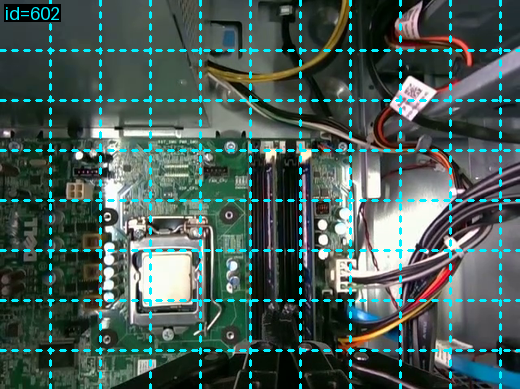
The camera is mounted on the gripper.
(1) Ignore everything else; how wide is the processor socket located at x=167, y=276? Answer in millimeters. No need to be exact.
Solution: 30mm.
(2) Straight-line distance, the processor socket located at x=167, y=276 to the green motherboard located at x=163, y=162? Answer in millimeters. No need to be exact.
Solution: 71mm.
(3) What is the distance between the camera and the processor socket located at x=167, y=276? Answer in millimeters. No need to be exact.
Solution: 194mm.
